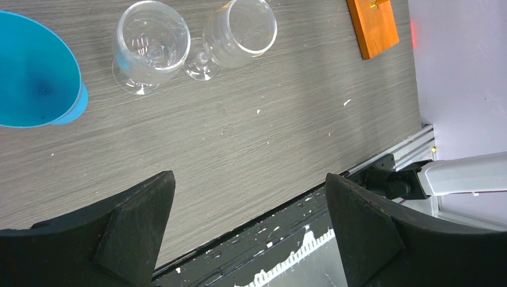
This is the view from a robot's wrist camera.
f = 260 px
For alignment with the blue cup, what lateral step should the arm take in millimeters? -> 236 mm left
gripper pushed 200 mm where it points... still short of the blue cup? Reply YES or NO. -> NO
